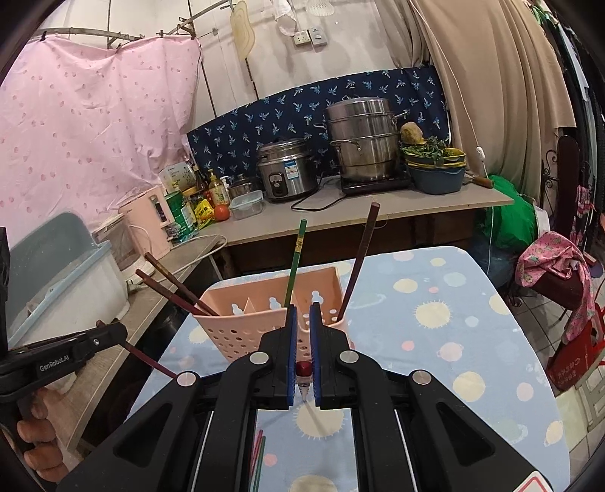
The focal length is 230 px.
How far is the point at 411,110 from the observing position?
0.92 m

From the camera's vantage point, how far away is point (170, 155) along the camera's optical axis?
3.507 feet

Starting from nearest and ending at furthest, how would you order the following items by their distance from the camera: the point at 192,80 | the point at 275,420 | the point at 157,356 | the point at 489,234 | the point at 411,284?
the point at 275,420 → the point at 411,284 → the point at 157,356 → the point at 489,234 → the point at 192,80

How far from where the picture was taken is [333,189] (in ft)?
3.34

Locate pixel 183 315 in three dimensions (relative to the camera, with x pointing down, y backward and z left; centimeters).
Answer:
(20.9, -71.3, 41.5)

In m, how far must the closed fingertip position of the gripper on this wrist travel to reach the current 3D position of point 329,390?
0.07

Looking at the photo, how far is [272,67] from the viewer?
3.306ft

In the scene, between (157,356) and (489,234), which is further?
(489,234)

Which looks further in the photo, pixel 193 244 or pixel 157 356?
pixel 193 244

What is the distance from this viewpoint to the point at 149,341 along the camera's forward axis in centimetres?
62.3

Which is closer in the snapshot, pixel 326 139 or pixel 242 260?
pixel 242 260

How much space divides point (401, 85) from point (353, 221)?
0.85m

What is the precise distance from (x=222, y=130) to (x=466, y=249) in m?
1.37

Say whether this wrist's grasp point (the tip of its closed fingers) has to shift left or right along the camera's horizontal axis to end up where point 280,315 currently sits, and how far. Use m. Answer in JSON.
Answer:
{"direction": "left", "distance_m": 0.026}

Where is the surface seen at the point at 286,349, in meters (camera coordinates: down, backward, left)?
(0.035, -0.083, 0.007)

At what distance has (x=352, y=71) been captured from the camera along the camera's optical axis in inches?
38.60

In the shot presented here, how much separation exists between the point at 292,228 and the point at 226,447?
2.347 ft

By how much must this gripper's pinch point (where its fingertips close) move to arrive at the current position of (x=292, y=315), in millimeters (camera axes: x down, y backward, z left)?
(-7, 18, 7)

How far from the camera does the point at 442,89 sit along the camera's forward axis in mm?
802

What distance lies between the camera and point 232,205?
3.138 feet

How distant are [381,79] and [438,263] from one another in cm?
100.9

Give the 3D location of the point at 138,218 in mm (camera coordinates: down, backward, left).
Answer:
(-125, -659, 576)

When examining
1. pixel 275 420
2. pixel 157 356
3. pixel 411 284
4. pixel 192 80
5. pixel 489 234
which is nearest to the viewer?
pixel 275 420

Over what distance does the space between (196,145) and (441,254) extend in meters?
1.37

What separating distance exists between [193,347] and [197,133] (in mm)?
1232

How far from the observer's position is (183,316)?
71.0 cm

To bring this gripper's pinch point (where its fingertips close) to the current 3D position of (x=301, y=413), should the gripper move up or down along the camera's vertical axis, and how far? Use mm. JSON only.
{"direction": "down", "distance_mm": 174}
